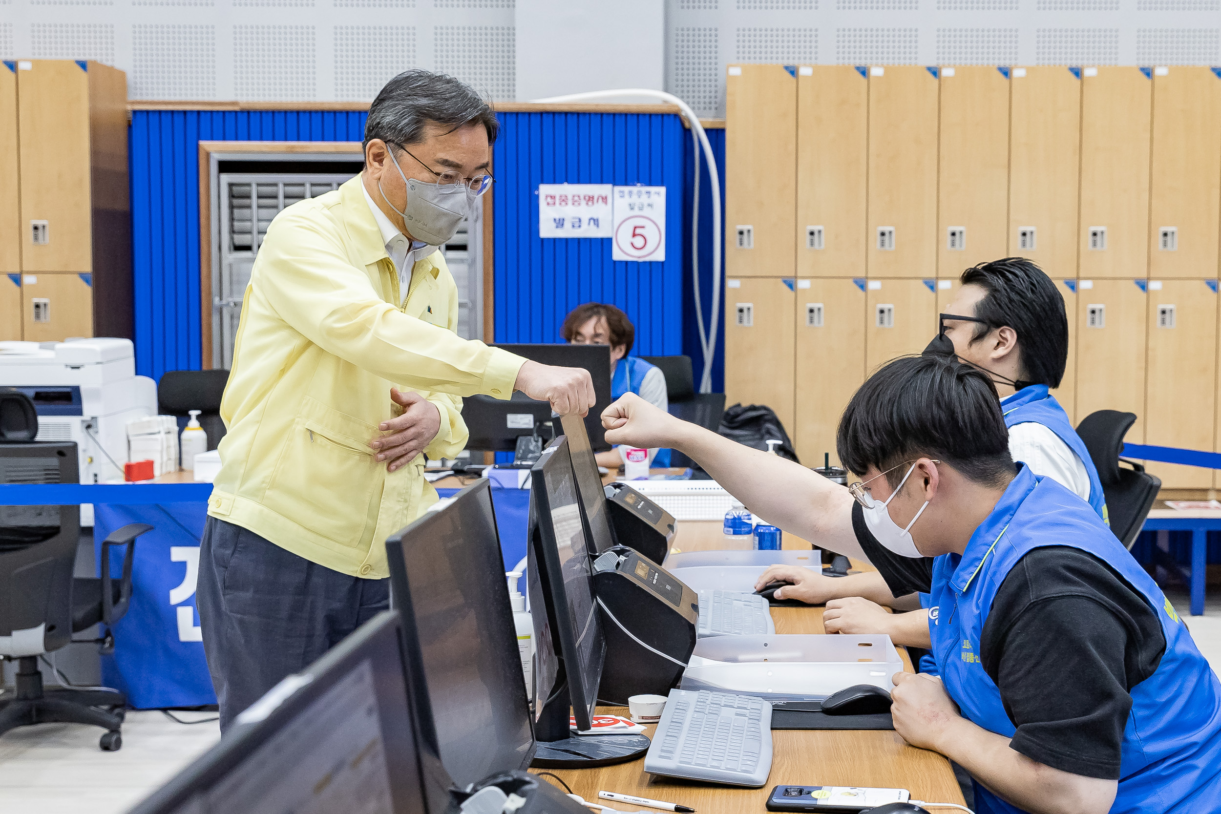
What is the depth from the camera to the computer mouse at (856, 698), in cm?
153.6
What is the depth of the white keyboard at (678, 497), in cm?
324.4
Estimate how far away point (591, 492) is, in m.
1.788
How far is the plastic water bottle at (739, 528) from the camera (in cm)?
289.5
